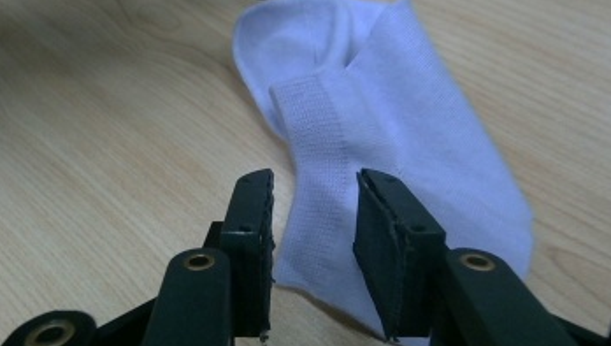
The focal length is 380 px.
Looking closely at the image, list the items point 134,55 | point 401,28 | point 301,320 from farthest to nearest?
point 134,55, point 401,28, point 301,320

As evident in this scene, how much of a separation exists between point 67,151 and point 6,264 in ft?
0.148

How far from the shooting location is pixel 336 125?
0.411 ft

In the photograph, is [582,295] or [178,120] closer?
[582,295]

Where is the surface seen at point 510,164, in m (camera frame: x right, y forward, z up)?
(0.072, 0.138, 0.003)

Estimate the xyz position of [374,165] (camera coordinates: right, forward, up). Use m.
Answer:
(0.023, 0.128, 0.002)

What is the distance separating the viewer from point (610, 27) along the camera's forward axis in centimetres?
16.6

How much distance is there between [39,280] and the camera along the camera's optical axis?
121 mm

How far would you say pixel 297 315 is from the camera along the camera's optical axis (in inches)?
4.56

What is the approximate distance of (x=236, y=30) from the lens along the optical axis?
15.2 centimetres

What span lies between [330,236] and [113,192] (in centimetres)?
8.1

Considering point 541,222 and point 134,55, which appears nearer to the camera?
point 541,222

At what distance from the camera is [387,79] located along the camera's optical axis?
5.57 inches

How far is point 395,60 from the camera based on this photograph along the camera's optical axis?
140 mm

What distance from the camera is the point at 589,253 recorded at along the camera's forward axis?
12.4 centimetres

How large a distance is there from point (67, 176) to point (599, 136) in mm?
196

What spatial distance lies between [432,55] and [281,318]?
0.104 metres
